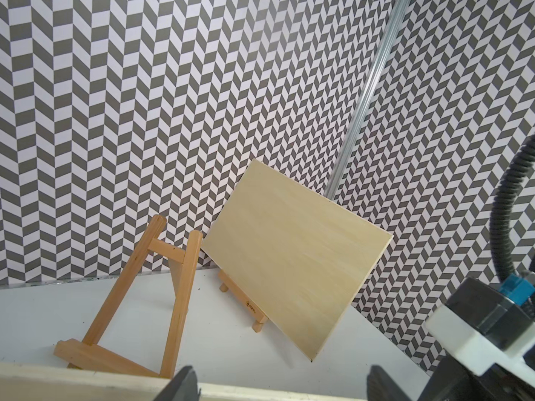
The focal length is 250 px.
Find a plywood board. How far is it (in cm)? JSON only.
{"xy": [294, 248], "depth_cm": 51.8}
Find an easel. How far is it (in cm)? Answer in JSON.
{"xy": [85, 355], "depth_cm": 39.9}
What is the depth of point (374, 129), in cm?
87.0
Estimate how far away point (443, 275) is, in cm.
71.2
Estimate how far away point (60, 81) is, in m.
0.43
